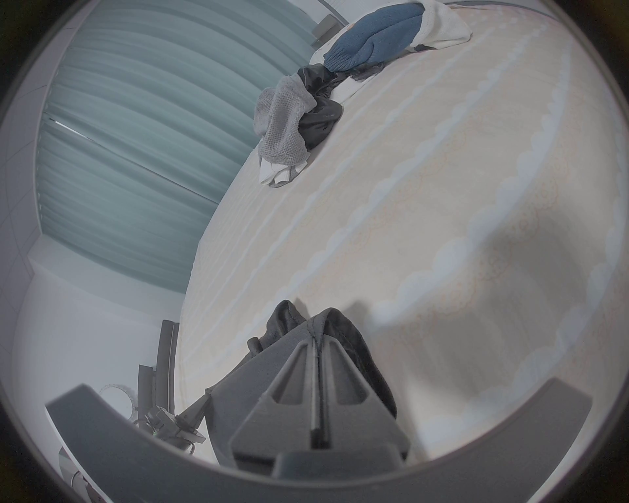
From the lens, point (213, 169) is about 1201 mm away.
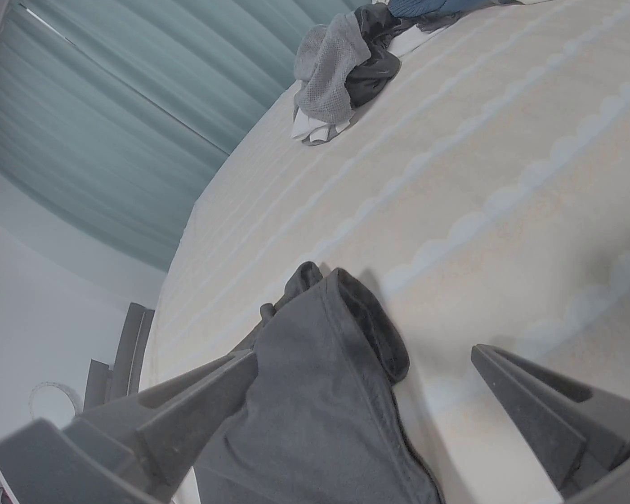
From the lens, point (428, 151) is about 170 mm away.
